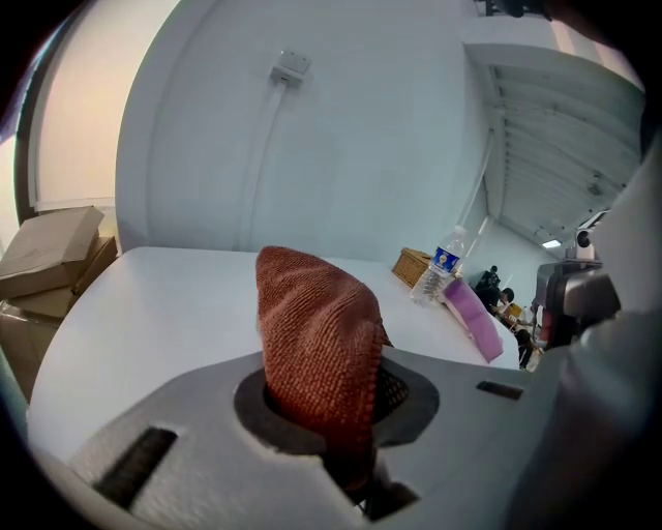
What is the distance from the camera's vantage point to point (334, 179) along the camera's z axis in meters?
0.47

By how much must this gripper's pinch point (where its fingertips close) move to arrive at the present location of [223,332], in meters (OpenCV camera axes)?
(-0.150, 0.037, 0.063)

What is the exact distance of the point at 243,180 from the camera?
34.3 centimetres

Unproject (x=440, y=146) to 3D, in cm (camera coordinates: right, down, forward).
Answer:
(60.9, -66.3, 64.4)

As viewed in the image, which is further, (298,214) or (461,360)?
(298,214)

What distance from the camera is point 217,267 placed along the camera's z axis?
28.0 cm

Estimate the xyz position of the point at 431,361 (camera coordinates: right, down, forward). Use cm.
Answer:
(5.4, 5.2, 6.7)

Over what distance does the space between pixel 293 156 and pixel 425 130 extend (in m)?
0.67

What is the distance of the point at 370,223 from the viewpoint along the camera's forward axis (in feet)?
2.15

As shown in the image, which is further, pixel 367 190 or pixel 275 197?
pixel 367 190

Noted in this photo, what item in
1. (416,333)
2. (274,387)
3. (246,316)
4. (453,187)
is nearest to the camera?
(274,387)

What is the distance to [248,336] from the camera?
0.18 metres

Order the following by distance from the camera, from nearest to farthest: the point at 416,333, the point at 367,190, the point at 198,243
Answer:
the point at 416,333 < the point at 198,243 < the point at 367,190

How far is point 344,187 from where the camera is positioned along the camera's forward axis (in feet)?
1.66

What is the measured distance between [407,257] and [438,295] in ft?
0.53

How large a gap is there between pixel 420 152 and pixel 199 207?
2.965 feet

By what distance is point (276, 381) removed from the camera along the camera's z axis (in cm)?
6.2

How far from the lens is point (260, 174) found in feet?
1.17

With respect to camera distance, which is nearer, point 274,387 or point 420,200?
point 274,387

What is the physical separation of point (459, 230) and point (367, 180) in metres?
0.37

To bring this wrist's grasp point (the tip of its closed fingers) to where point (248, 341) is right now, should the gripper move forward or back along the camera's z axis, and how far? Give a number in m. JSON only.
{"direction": "forward", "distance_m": 0.068}

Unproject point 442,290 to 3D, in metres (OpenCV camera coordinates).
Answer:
(0.345, 0.080, 0.424)

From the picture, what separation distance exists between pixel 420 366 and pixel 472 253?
15.425ft

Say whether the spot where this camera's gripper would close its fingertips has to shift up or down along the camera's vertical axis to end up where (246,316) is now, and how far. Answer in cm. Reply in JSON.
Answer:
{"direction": "down", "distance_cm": 2.4}

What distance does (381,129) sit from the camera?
448 mm

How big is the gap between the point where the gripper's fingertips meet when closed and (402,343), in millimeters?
210

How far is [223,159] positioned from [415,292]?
600 mm
